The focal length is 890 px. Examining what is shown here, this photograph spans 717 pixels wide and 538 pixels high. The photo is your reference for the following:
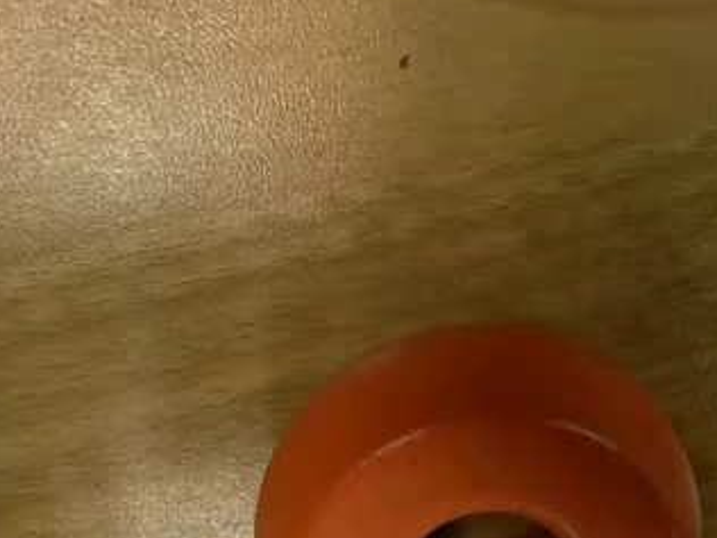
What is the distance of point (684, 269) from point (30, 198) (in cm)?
6.6

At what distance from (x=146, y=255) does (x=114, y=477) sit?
2.6 cm

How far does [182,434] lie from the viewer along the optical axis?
96 mm

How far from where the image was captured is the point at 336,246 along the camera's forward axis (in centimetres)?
9.0

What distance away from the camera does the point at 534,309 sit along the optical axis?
92mm

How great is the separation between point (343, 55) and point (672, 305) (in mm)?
42

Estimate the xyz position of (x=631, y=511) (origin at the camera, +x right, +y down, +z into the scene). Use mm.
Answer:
(24, 21, 76)

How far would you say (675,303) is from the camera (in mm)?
92

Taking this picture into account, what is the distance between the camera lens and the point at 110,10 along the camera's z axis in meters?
0.083

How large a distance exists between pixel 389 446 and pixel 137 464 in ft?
0.115

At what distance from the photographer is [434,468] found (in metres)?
0.075

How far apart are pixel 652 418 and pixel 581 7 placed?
39 mm

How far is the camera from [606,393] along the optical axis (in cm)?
7.8

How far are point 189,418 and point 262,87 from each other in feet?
0.118

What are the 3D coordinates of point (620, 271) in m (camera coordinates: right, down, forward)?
(0.027, 0.000, 0.091)

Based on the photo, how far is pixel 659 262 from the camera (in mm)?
90

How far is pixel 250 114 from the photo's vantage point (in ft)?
0.282

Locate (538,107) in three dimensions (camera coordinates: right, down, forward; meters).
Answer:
(0.017, -0.015, 0.086)
